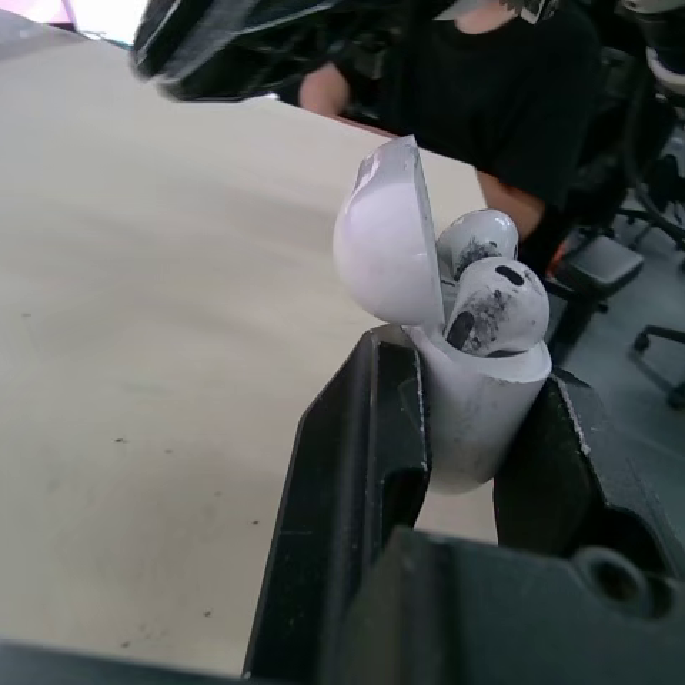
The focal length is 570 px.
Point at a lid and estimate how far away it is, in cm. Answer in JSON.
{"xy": [384, 243], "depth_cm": 6.9}
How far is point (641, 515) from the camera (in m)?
0.061
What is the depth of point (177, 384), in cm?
22.8
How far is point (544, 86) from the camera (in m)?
0.832
